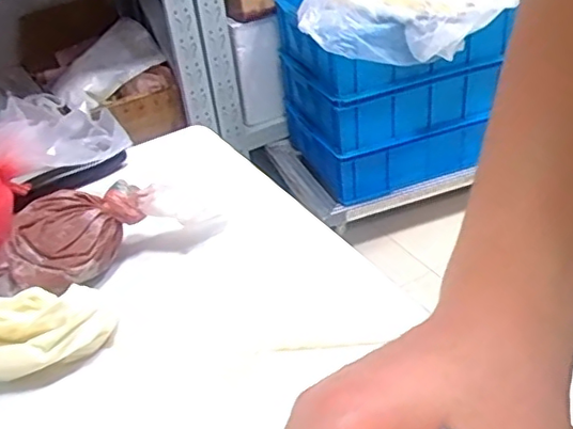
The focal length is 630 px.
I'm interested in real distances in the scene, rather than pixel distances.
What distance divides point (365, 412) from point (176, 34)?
1640 millimetres

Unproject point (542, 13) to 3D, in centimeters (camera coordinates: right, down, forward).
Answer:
(12.1, -9.5, 29.9)

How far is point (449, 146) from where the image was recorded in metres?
1.767

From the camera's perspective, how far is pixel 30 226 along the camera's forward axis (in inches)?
15.39

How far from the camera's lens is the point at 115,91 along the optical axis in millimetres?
1802

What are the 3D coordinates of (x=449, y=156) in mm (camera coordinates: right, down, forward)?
(464, -166, 1794)

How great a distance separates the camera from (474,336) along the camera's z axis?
0.213m

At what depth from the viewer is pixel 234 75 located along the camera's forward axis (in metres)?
1.865

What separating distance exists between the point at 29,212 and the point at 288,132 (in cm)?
168.1

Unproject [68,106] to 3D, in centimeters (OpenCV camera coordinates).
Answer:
(-61.8, -30.9, 178.1)

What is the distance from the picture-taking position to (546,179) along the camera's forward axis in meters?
0.252

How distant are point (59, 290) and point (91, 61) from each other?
1.606 metres

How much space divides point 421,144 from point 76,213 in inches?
56.50

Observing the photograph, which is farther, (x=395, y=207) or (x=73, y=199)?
(x=395, y=207)

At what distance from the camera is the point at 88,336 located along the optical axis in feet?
1.115

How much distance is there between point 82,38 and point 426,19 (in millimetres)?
1279

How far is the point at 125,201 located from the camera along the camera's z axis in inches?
16.20

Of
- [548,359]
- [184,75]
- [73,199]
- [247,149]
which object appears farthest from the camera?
[247,149]

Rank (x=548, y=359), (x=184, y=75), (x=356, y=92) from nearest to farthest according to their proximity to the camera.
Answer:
(x=548, y=359) → (x=356, y=92) → (x=184, y=75)

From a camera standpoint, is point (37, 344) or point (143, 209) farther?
point (143, 209)

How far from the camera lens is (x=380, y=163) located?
170.3 centimetres

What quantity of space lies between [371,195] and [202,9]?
0.688 m

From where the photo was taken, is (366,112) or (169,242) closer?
(169,242)
